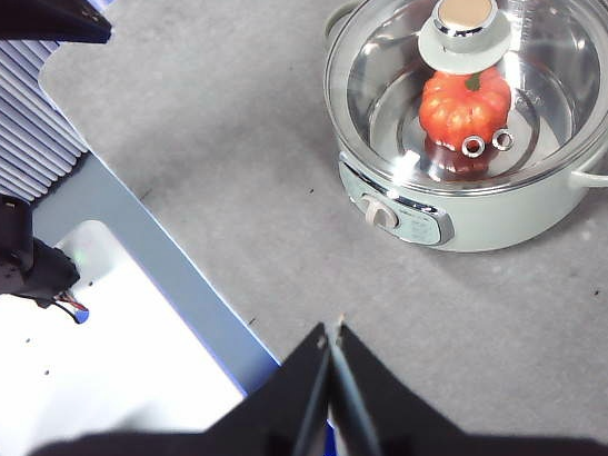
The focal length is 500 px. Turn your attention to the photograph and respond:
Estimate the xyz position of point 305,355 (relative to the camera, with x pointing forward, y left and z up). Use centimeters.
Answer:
(10.7, 0.0, -2.7)

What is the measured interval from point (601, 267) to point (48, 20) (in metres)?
0.457

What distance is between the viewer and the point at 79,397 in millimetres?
531

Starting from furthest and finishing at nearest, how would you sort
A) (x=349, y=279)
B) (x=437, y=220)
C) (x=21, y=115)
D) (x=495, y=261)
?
(x=21, y=115) > (x=349, y=279) > (x=495, y=261) > (x=437, y=220)

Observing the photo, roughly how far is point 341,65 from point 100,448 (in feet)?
1.464

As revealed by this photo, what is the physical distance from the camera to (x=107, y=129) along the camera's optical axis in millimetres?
689

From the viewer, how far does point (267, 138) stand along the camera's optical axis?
2.006 ft

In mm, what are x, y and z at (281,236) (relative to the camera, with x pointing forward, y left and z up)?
(550, 24, -9)

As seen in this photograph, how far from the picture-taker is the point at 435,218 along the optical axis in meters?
0.400

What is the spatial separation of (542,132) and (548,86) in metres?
0.044

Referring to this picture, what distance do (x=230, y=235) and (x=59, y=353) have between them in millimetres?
223

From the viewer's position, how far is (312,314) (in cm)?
50.4

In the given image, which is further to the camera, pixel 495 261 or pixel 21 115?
pixel 21 115

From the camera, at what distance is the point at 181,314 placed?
541mm

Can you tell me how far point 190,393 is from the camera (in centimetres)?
50.2

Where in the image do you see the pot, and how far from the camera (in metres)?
[488,214], 0.388 metres

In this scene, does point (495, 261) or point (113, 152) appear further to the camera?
point (113, 152)

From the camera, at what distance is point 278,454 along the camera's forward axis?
0.206 ft
